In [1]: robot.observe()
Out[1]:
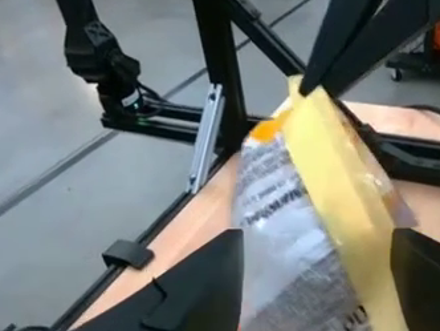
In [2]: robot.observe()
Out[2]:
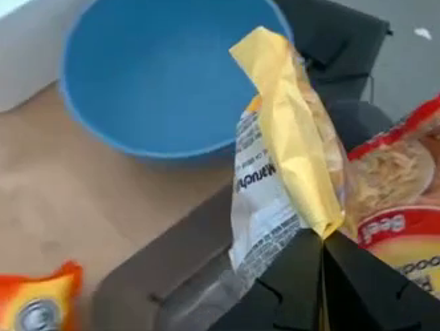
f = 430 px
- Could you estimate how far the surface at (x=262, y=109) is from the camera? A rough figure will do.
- That's 0.11 m.
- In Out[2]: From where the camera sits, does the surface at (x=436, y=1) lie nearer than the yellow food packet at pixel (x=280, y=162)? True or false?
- false
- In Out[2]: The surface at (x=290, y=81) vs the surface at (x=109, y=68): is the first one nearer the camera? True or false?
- true
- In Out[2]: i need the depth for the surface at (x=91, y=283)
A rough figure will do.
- 0.30 m from the camera.
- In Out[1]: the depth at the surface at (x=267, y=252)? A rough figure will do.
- Around 0.12 m.
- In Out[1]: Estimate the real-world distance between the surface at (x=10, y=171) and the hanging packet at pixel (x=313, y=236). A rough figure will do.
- Best guess: 2.55 m.
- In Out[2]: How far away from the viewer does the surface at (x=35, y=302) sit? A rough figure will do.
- It's 0.26 m away.
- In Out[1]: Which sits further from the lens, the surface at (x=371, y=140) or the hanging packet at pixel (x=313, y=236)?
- The surface at (x=371, y=140) is the farther one.
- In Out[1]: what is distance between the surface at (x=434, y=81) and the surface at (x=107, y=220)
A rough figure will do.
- roughly 1.94 m
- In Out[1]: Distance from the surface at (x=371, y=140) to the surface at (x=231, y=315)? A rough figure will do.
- I get 0.48 m.
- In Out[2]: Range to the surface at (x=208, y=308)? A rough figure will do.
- About 0.28 m.
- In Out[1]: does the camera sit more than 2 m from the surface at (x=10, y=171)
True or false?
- true
